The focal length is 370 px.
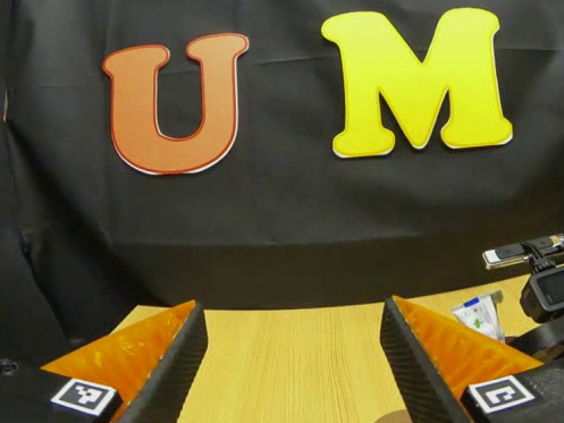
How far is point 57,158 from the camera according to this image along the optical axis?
0.615m

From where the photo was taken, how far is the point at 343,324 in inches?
25.54

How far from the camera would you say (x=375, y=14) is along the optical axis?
1.822 feet

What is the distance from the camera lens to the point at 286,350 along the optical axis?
586 mm

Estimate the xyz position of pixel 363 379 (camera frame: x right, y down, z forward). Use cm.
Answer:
(11.5, 29.1, 48.2)

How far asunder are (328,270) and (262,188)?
0.219 metres

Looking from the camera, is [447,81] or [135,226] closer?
[447,81]

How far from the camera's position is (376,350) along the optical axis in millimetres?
550

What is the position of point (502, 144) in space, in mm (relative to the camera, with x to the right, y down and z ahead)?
(419, -131, 589)

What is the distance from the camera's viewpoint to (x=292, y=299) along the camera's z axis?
72.1cm

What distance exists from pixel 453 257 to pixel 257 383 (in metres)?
0.452

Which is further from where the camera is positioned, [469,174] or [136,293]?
[136,293]

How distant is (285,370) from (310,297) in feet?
0.701

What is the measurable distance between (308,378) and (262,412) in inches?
4.01

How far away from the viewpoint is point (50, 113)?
1.956 feet

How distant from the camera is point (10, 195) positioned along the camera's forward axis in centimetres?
59.6

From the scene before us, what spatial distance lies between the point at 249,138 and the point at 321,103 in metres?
0.149

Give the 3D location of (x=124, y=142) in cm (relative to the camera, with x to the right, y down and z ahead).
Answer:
(-31.3, -14.5, 65.6)

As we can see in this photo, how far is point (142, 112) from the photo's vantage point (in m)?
0.641

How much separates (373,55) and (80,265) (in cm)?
76.7
